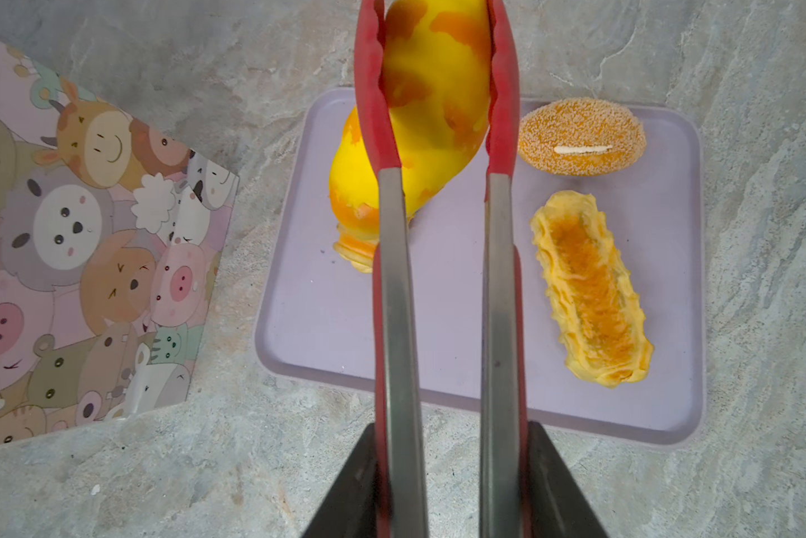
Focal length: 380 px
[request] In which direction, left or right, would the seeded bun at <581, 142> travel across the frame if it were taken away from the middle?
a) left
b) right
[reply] b
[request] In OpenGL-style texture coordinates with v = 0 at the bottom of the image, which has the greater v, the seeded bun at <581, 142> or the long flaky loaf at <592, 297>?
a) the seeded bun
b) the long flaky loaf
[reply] a
